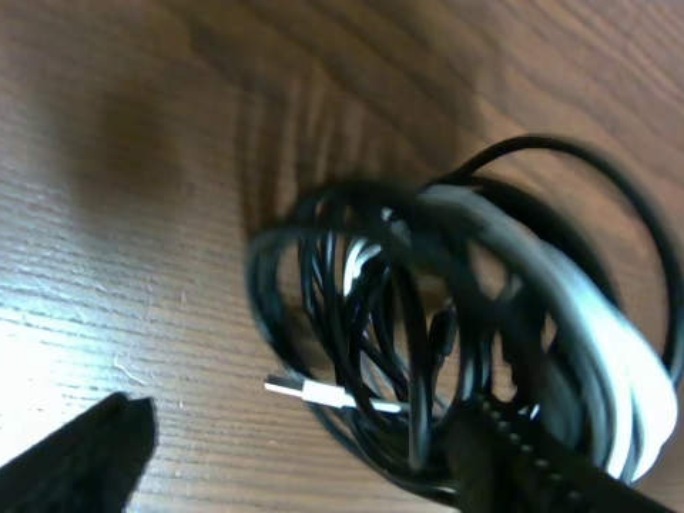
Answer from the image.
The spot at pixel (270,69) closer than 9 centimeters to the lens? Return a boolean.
false

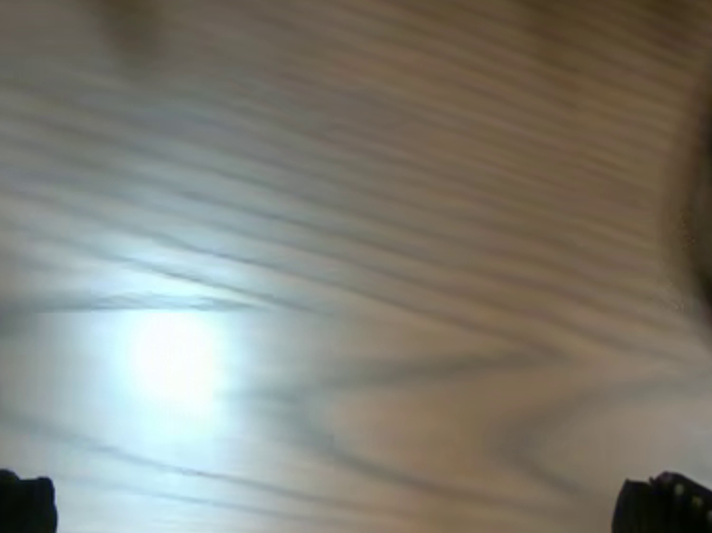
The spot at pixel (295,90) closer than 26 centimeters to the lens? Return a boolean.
true

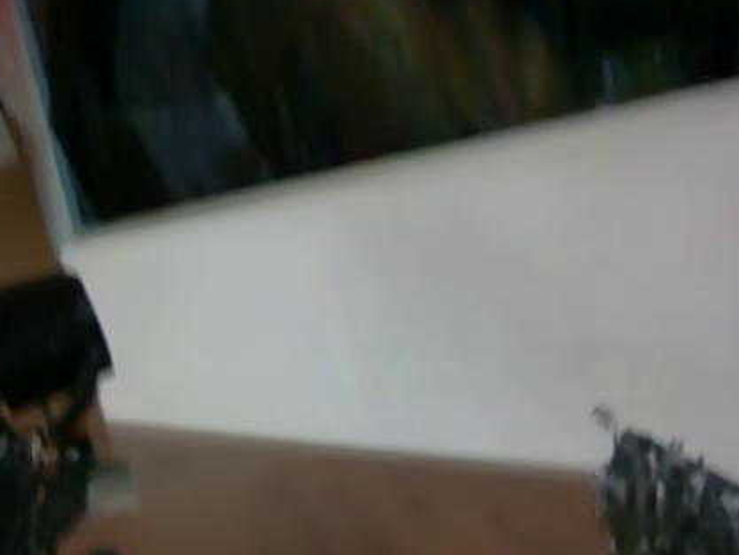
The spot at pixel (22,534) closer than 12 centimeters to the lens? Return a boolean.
true

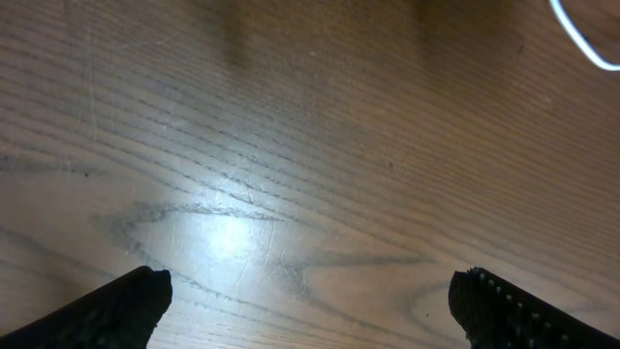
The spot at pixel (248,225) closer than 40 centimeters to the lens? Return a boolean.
true

